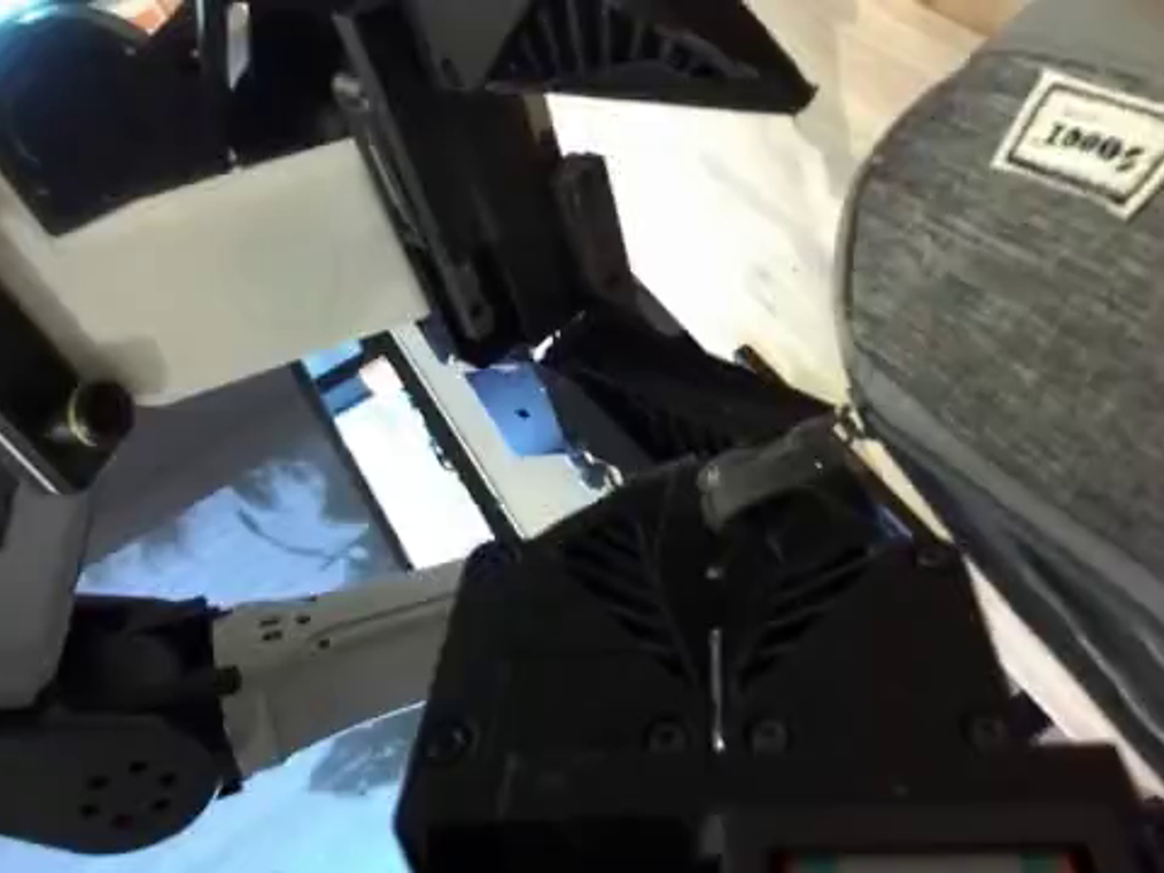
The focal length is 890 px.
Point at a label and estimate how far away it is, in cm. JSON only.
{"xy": [1099, 141], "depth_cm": 16.1}
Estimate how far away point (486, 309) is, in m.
0.284
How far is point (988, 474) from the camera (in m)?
0.156
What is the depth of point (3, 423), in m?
0.232
